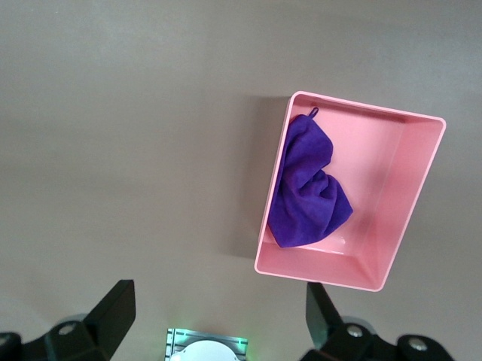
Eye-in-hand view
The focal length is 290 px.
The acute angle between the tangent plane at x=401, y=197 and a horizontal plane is 90°.
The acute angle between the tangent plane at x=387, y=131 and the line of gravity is 89°.
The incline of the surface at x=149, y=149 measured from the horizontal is 0°.
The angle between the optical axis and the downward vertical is 18°.
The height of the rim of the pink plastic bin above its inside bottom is 99 mm.
